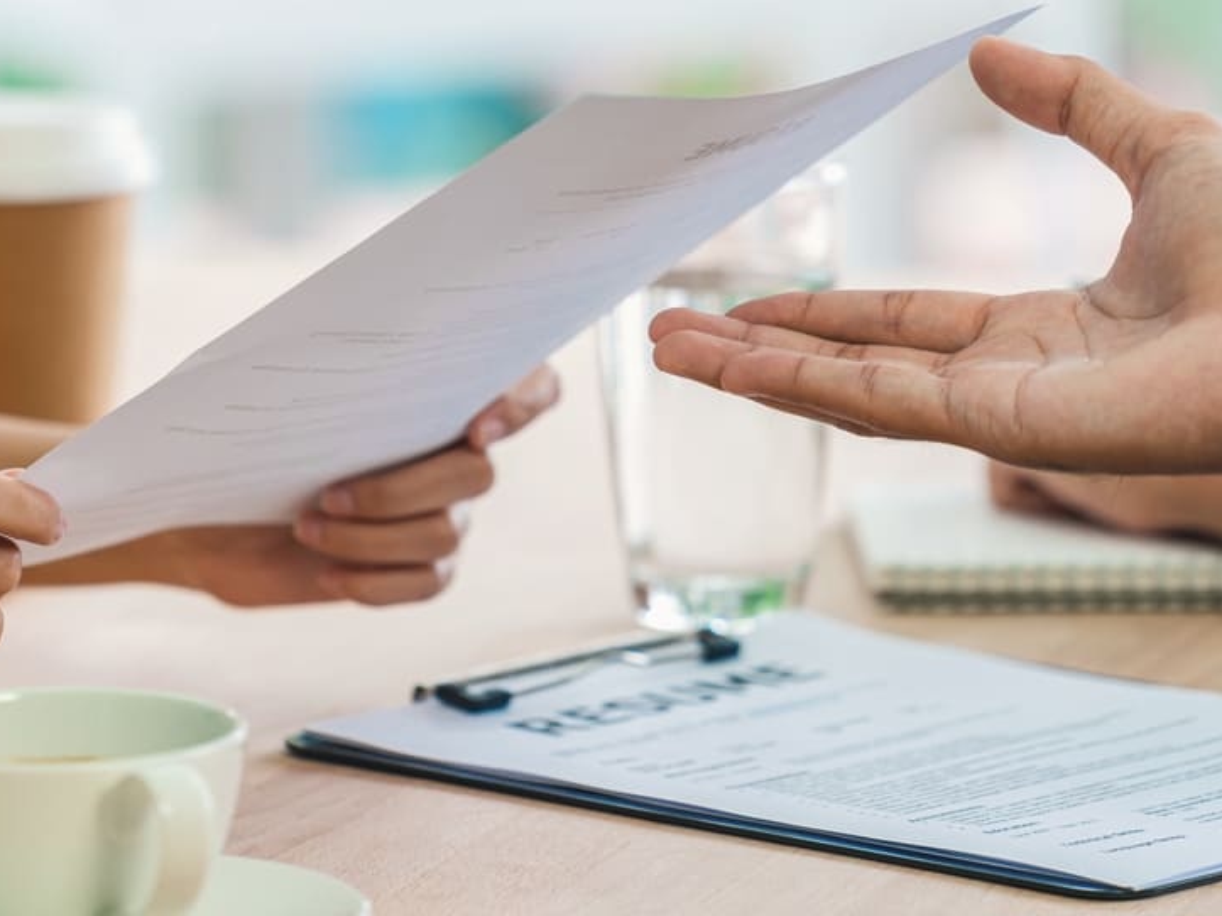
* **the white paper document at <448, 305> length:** 27 cm
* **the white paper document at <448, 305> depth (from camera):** 86 cm
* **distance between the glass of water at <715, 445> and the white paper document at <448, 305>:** 19 cm
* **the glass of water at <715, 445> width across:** 6 cm
